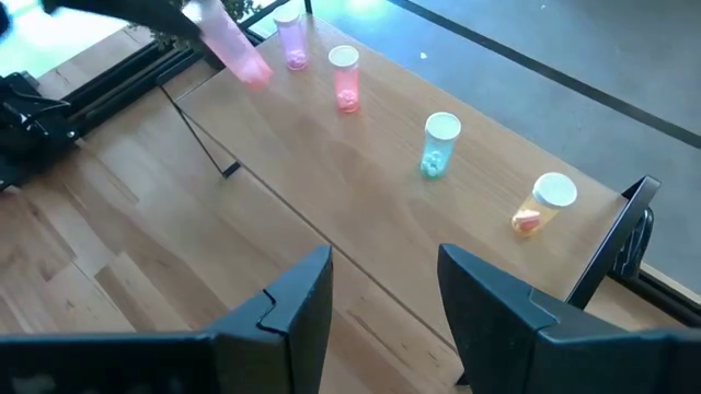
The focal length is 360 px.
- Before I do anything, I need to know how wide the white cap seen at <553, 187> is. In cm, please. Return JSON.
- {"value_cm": 2.8}
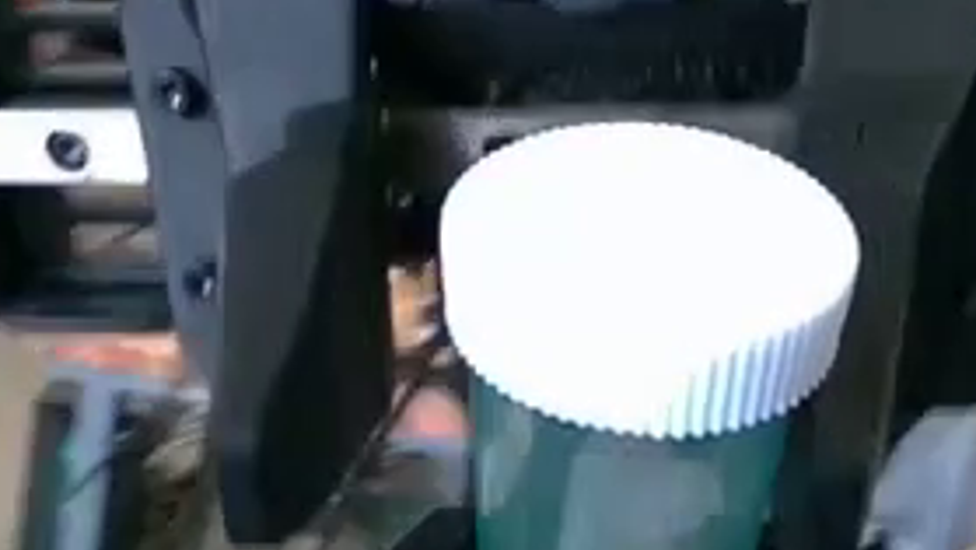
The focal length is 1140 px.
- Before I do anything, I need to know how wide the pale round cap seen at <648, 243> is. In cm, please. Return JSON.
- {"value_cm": 2.7}
